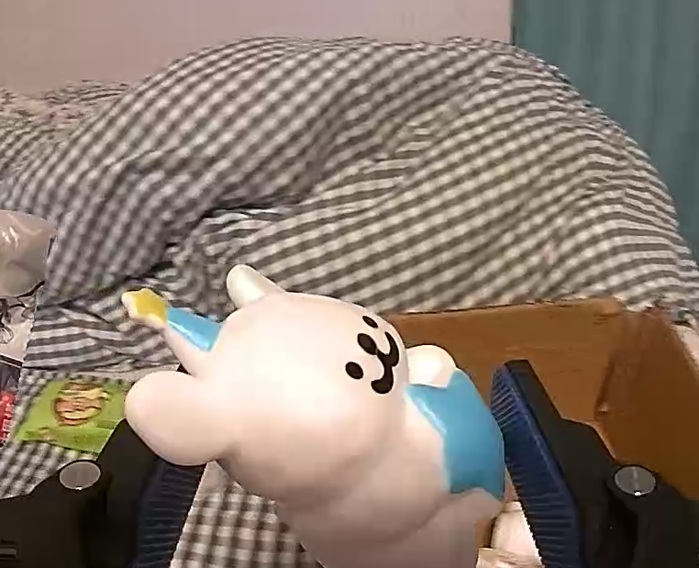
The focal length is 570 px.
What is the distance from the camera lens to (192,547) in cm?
42.8

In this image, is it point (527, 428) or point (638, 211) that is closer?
point (527, 428)

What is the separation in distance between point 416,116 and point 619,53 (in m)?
1.044

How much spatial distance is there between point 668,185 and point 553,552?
174.8cm

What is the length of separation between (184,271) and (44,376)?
239 mm

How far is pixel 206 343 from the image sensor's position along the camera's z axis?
0.096 m

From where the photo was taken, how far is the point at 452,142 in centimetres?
57.3

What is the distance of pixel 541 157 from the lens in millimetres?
566

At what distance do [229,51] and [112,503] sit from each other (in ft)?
1.879

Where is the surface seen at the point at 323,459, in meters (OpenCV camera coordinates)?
(-0.004, 0.027, 0.085)

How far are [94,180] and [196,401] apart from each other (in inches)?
19.84

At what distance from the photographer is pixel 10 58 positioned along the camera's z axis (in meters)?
1.301

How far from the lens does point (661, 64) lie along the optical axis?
1.308 meters

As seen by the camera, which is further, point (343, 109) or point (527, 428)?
point (343, 109)

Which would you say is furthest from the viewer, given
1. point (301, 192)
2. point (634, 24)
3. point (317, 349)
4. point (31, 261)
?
point (634, 24)

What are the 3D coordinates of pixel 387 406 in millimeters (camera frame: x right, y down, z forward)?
(6, 20, 93)

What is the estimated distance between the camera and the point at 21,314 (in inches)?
7.65

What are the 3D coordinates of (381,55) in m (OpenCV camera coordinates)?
(0.034, -0.244, 0.574)

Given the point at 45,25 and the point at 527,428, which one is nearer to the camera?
the point at 527,428

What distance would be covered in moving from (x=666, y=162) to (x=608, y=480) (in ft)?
5.602

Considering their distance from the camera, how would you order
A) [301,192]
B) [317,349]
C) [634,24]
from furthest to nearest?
1. [634,24]
2. [301,192]
3. [317,349]

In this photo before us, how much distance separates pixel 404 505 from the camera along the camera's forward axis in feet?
0.302

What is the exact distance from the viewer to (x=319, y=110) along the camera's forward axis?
545 millimetres
